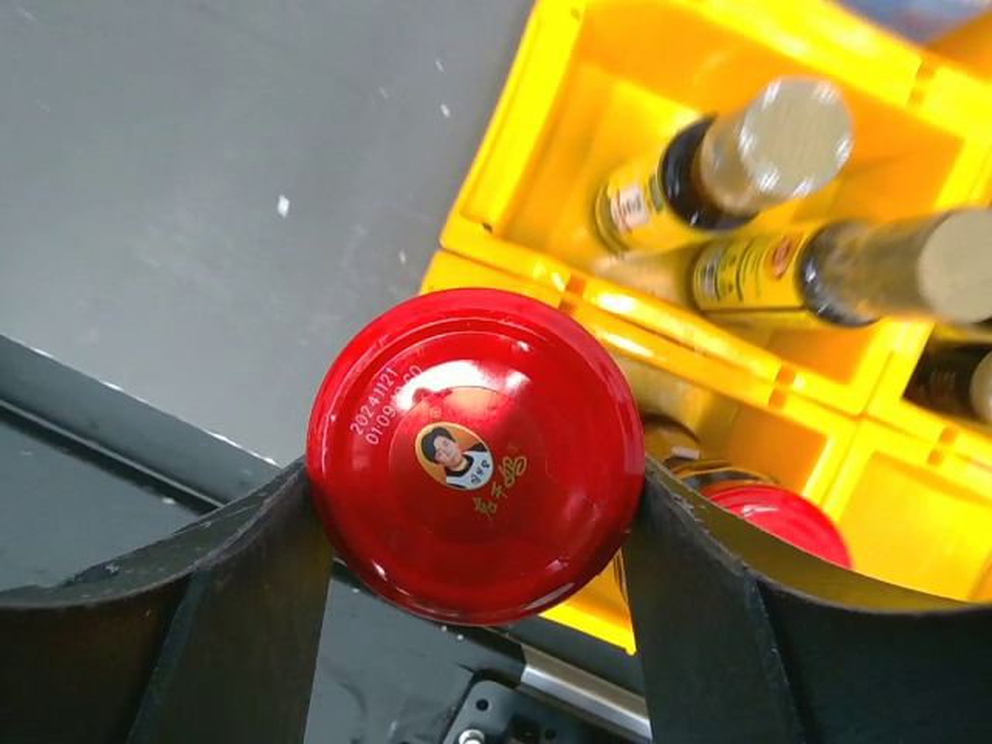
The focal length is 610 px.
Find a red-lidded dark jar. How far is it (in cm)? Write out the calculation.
Pixel: (476, 440)
Edges: (307, 457), (642, 457)
Size in the image = 642 - 307 = 335 px
Actual size: about 6.4 cm
Distance = focal length * actual size / size in the image = 610 * 6.4 / 335 = 11.7 cm
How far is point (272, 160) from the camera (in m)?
0.29
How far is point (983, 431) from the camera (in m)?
0.25
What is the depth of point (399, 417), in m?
0.11
